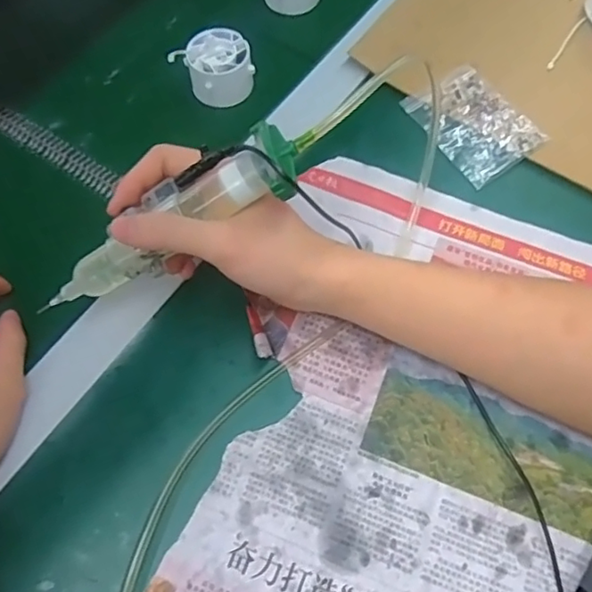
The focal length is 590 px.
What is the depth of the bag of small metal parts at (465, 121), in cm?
46.8
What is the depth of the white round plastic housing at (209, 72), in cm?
47.8
